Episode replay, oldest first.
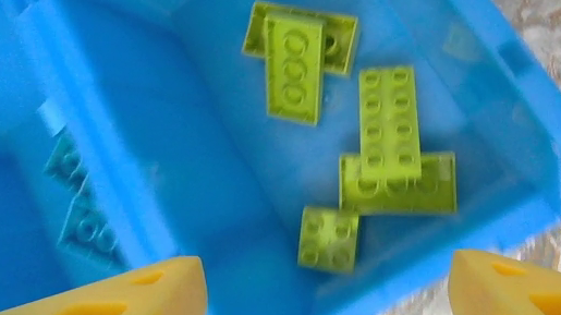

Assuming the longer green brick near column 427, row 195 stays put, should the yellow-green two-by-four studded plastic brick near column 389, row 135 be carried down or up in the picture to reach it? down
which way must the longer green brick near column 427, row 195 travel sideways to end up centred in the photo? left
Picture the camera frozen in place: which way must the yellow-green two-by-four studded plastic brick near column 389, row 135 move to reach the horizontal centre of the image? left
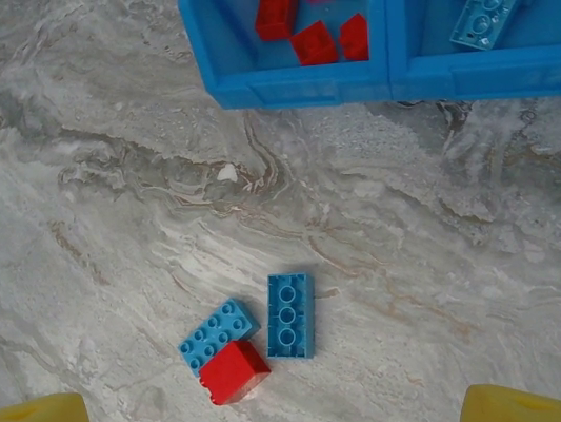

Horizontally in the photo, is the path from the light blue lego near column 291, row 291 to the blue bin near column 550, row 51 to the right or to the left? right
